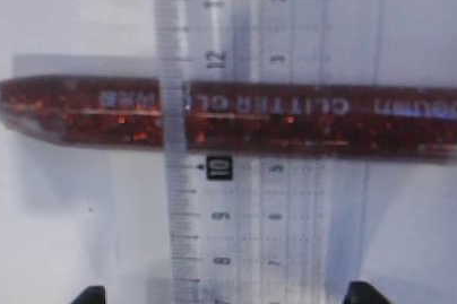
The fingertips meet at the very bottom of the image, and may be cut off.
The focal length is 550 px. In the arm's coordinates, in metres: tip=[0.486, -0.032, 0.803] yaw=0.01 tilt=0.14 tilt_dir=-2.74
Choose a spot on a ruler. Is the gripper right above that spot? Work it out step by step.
Ruler: pixel (242, 217)
Spot straight below the gripper: (222, 295)
Gap right in the image ≈ 0.004 m
Gap up in the image ≈ 0.018 m
Image right, in the arm's axes = (cos(yaw), sin(yaw)) = (cos(0.01), sin(0.01)) = (1.000, 0.010)
Image up, in the arm's axes = (-sin(yaw), cos(yaw)) = (-0.010, 1.000)
Move = gap right × image right + gap up × image up = 0.004 × (1.000, 0.010) + 0.018 × (-0.010, 1.000) = (0.004, 0.018) m
New position = tip + move = (0.486, -0.032) + (0.004, 0.018) = (0.490, -0.014) m
Length of the move = √(0.004² + 0.018²) = 0.018 m
Lined up (within 0.02 m)? 0.018 < 0.02, so yes
